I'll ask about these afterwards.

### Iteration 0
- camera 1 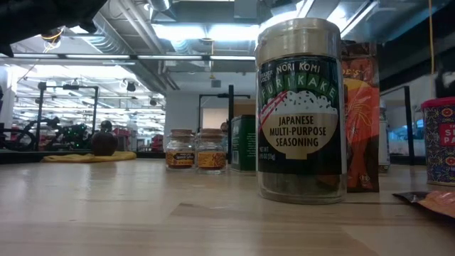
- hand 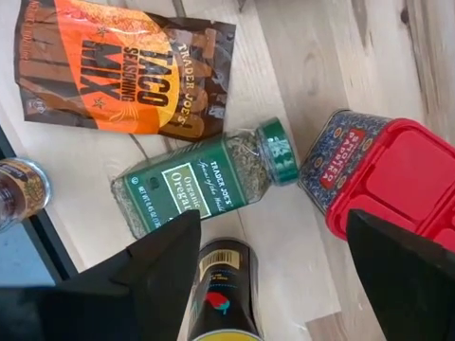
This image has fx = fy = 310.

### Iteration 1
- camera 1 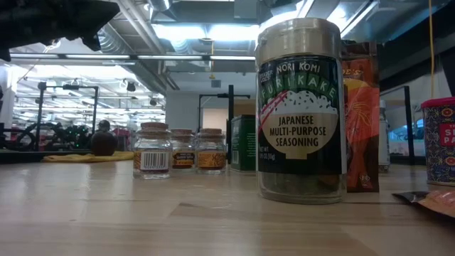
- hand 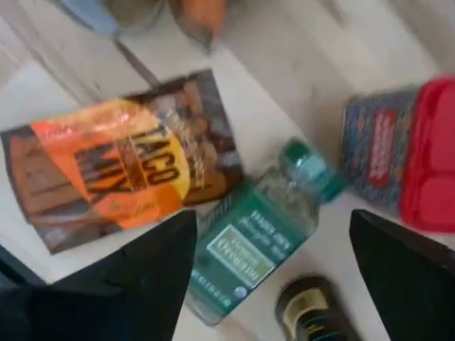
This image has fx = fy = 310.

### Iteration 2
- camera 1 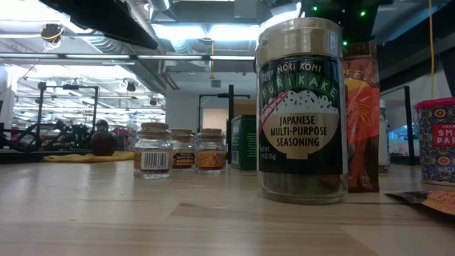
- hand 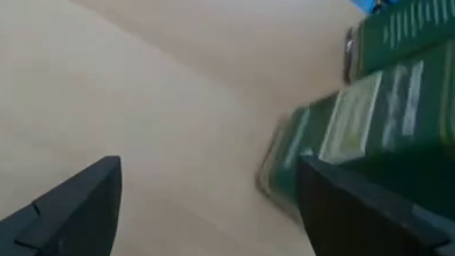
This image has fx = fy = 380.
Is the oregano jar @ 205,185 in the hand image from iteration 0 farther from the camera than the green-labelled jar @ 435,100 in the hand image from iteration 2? Yes.
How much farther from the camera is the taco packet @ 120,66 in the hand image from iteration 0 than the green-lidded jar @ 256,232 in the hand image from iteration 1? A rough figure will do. 26 mm.
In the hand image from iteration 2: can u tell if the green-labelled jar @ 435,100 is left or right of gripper Right.
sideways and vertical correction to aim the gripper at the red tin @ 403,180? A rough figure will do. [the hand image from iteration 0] 62 mm right, 0 mm up.
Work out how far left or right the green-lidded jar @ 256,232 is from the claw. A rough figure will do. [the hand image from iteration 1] 7 mm left.
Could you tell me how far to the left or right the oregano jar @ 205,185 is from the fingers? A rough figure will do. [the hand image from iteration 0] 37 mm left.
